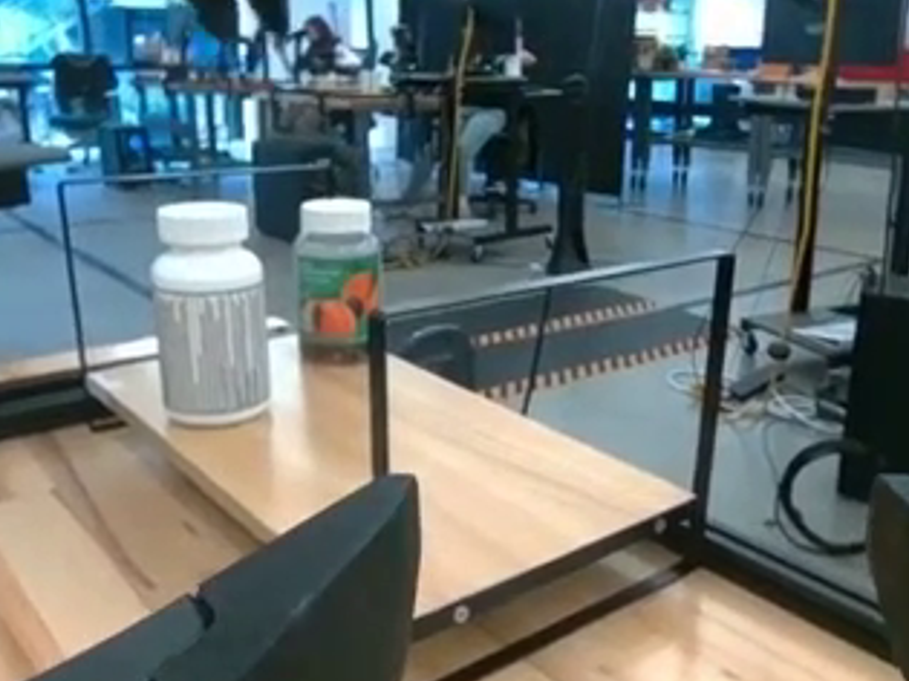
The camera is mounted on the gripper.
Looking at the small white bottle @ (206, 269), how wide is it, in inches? Best guess: 2.4 in.
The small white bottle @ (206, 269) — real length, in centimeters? That's around 13.6 cm.
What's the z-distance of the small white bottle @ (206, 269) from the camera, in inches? Roughly 21.8 in.
